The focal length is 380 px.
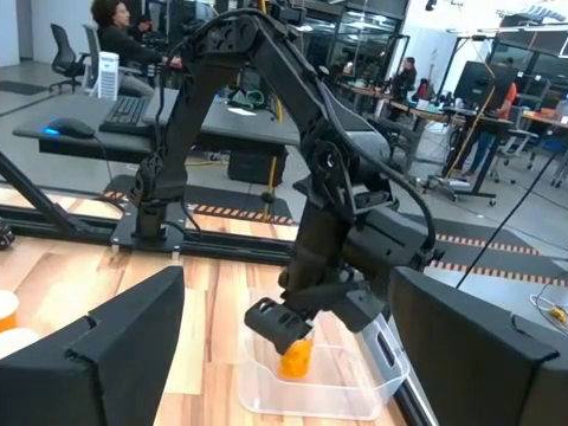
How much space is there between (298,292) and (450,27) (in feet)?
17.68

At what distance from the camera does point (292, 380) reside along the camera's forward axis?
0.49 meters

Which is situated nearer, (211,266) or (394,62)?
(211,266)

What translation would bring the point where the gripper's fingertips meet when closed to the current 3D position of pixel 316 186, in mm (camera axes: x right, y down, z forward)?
(29, -45, 271)

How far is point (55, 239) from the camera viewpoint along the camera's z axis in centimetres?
65.2

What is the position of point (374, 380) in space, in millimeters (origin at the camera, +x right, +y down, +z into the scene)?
(122, 229, 530)

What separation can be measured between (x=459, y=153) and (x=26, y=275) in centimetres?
432.4

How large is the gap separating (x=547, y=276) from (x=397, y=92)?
267.8cm

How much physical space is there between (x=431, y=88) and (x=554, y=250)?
2.24 m

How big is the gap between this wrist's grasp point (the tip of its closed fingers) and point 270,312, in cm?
30.2

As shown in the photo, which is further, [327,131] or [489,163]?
[489,163]

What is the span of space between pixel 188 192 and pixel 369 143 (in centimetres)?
274.1

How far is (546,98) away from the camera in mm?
5000

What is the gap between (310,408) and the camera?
45.4 centimetres

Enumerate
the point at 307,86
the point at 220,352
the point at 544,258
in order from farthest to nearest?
the point at 544,258, the point at 220,352, the point at 307,86

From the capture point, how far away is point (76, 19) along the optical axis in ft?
17.35

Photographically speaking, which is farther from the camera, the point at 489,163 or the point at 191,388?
the point at 489,163

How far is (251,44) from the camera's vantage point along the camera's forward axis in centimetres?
42.4

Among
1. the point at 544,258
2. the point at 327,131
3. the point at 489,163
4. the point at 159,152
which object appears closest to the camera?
the point at 327,131

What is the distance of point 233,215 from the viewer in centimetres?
277.4

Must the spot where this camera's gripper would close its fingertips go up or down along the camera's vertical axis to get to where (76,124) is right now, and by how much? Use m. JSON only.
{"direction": "up", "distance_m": 0.255}

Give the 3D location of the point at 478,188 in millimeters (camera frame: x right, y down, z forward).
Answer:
(2163, -269, 4435)

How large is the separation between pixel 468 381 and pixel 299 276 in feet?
1.13

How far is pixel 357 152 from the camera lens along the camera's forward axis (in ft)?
1.17

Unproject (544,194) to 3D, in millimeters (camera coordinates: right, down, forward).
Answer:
(3471, -243, 5352)

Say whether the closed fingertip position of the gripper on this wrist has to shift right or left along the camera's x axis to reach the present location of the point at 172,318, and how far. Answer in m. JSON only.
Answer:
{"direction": "left", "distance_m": 0.029}

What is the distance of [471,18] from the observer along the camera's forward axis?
4.74m
